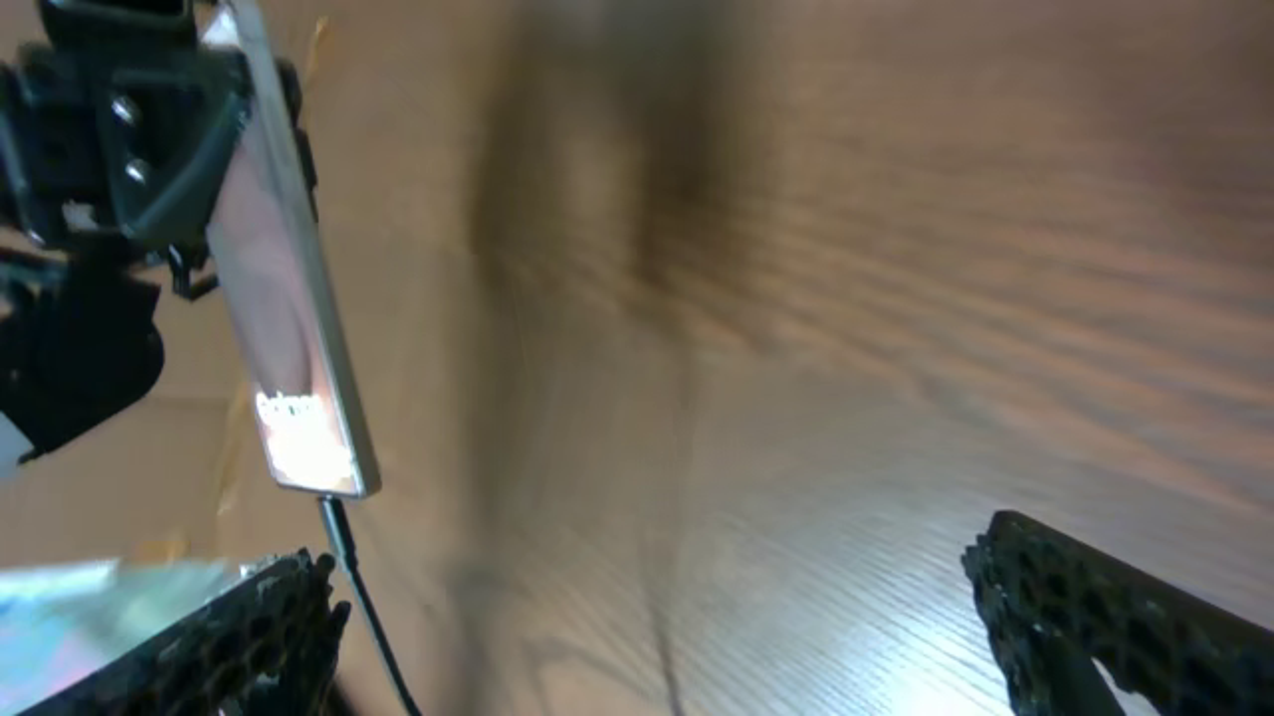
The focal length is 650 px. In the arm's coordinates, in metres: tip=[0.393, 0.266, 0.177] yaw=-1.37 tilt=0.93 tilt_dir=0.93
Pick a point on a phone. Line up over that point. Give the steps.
Phone: at (263, 229)
Spot straight below the gripper: (983, 534)
Error right in the image ~ -0.150 m
Error up in the image ~ 0.097 m
Image right, in the arm's axes = (cos(yaw), sin(yaw)) = (cos(-1.37), sin(-1.37)) = (0.199, -0.980)
Image up, in the arm's axes = (-sin(yaw), cos(yaw)) = (0.980, 0.199)
Move = error right * image right + error up * image up = -0.150 * (0.199, -0.980) + 0.097 * (0.980, 0.199) = (0.065, 0.166) m
Goal = tip + move = (0.393, 0.266) + (0.065, 0.166) = (0.458, 0.432) m
Length of the move = sqrt(0.065**2 + 0.166**2) = 0.178 m
Already lined up (within 0.02 m)? 0.178 >= 0.02, so no
